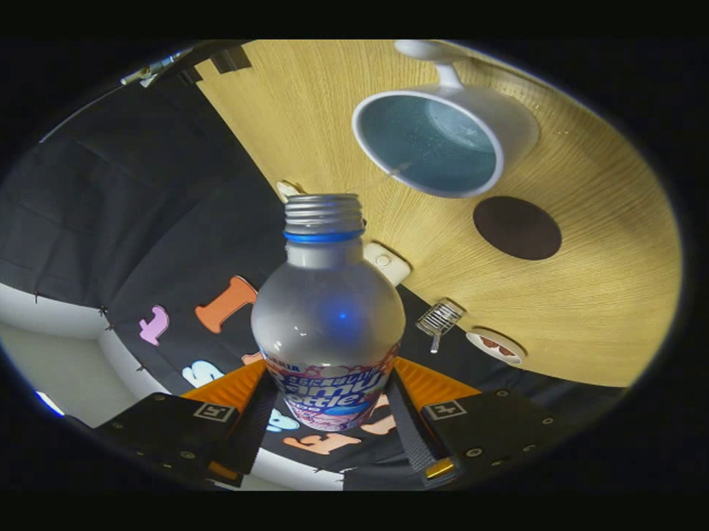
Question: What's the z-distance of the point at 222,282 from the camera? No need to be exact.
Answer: about 24 inches

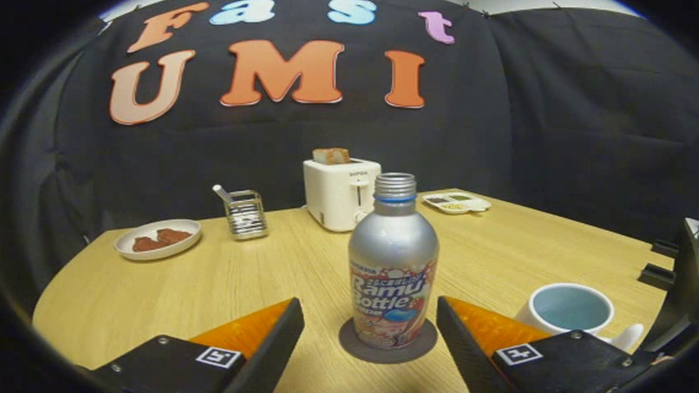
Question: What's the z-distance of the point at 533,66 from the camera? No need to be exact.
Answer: about 25 inches

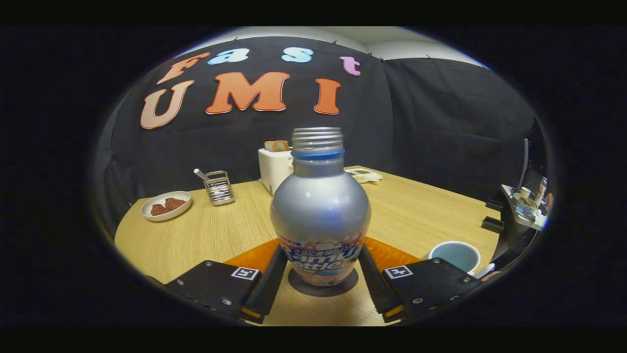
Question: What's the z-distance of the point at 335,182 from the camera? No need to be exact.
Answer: about 3 inches

